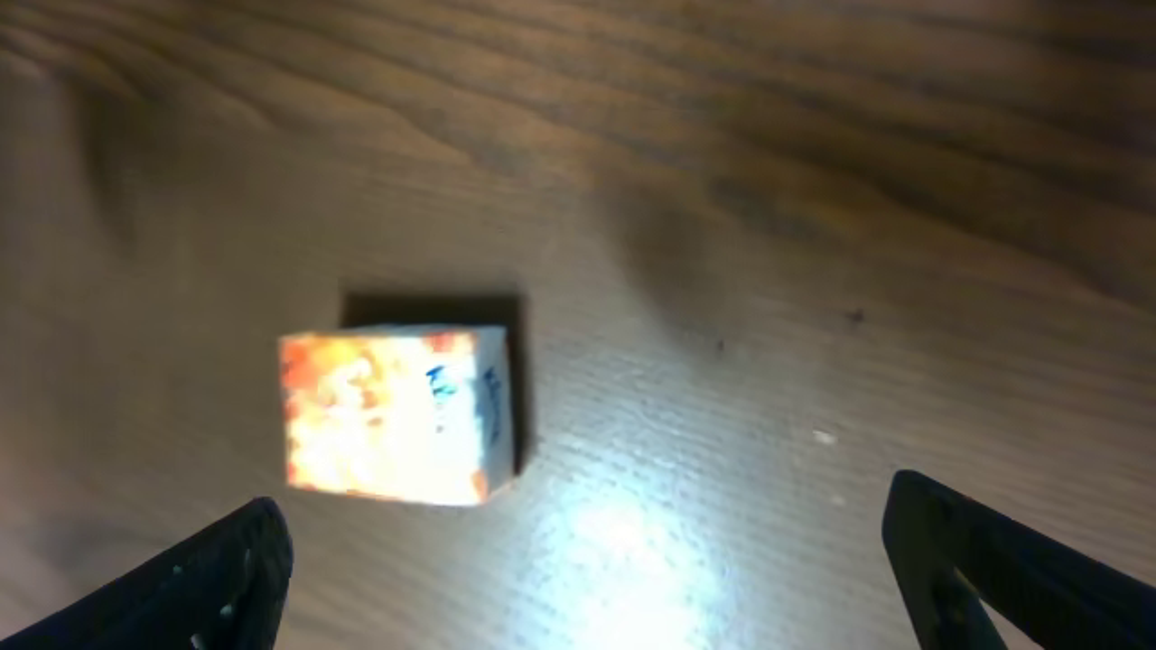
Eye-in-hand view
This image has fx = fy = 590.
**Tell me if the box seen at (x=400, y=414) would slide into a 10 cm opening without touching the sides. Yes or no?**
Yes

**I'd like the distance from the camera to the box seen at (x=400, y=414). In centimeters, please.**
17.5

